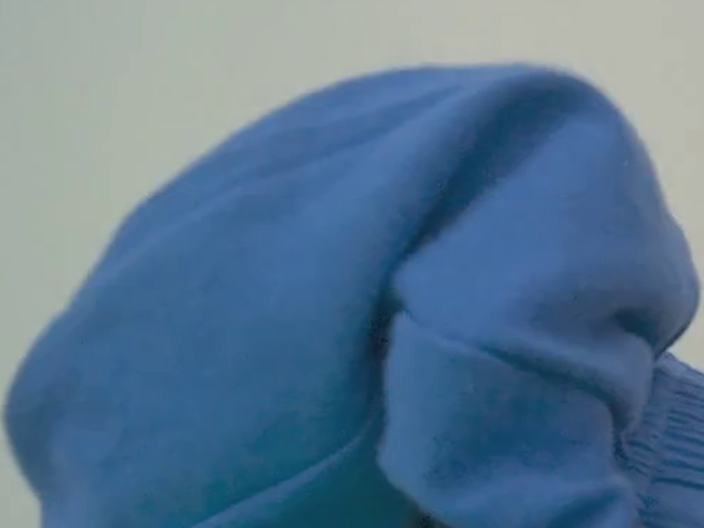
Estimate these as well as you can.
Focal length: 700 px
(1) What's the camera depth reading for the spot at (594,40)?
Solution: ~460 millimetres.
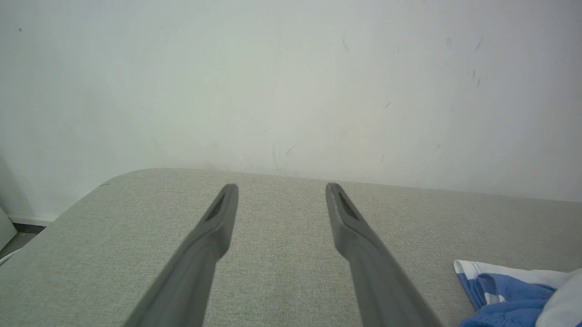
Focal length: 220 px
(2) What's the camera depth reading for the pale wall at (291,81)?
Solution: ~460 millimetres.
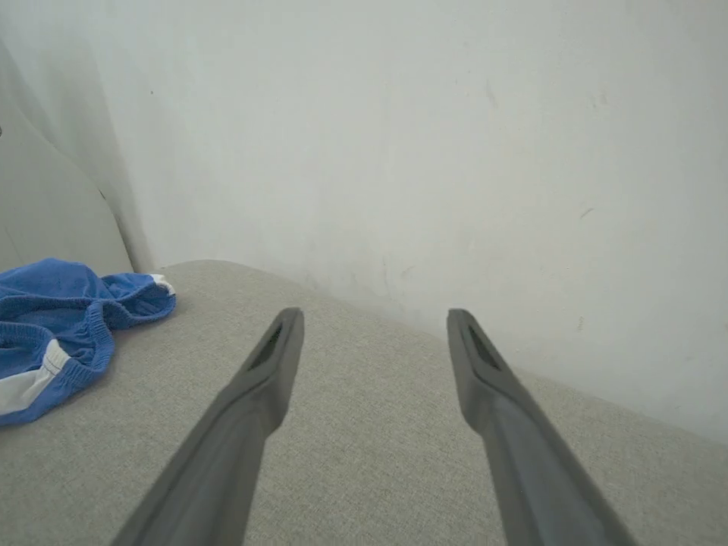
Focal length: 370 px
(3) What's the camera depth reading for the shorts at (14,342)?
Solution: ~304 millimetres.
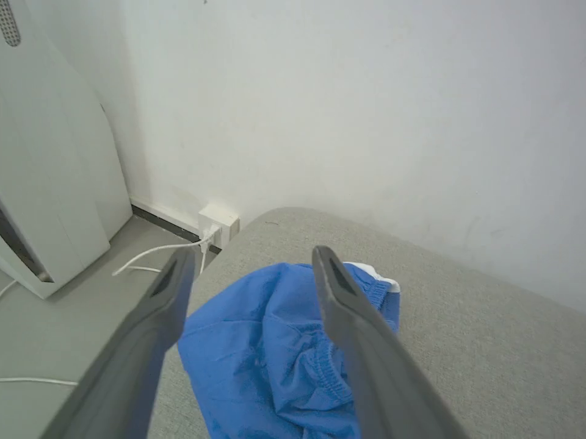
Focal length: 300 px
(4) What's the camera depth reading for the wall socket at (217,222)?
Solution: ~720 millimetres.
